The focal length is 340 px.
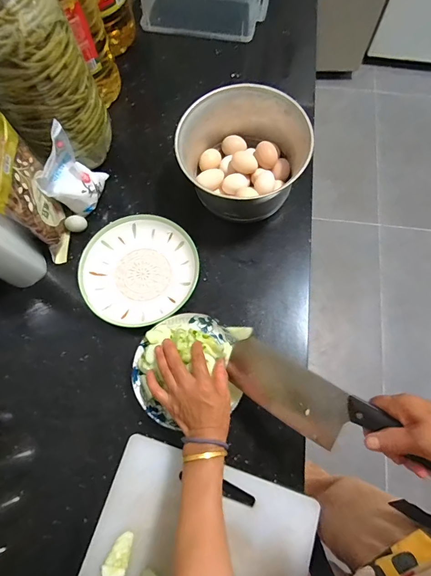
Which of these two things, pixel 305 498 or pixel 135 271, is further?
pixel 135 271

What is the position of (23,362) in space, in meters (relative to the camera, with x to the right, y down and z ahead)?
(-0.324, 0.125, 0.578)

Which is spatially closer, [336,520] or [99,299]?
[99,299]

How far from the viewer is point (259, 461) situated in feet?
1.684

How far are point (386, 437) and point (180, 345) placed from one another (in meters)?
0.283

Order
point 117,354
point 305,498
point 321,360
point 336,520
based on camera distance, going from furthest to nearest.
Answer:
point 321,360 > point 336,520 > point 117,354 > point 305,498

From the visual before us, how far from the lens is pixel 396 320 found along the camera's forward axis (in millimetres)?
1367

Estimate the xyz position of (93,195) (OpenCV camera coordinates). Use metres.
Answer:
(-0.223, -0.168, 0.627)

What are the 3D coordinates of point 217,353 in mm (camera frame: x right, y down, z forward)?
(3, 102, 532)

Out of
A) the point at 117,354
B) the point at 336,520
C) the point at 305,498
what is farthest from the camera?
the point at 336,520

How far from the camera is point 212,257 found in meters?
0.623

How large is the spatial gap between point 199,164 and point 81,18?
301 millimetres

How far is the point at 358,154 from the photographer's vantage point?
163.6 centimetres

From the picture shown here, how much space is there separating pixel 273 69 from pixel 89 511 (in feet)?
3.303

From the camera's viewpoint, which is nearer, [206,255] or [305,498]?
[305,498]

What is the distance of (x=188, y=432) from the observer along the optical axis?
0.460 metres

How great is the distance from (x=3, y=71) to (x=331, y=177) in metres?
1.516

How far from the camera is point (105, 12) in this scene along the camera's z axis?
0.696 m

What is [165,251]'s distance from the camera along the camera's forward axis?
620 mm

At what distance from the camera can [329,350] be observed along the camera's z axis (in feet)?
4.382

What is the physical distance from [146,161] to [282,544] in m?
0.682

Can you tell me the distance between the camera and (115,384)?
0.556m

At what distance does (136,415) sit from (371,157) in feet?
5.262
